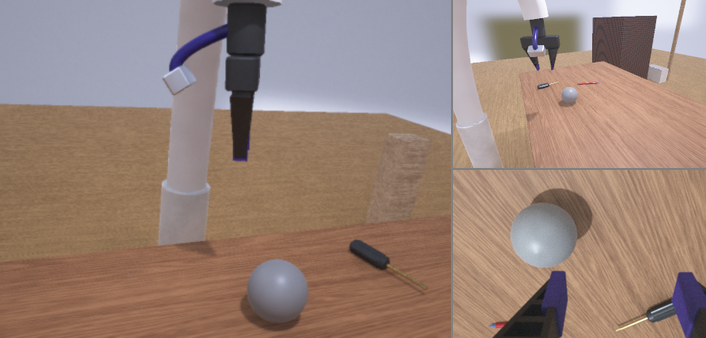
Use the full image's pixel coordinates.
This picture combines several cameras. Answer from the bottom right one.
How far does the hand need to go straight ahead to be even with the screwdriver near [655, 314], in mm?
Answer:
162 mm.
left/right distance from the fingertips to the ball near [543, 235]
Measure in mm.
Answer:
Left 59 mm.
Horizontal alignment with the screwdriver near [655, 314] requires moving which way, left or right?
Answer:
Right.
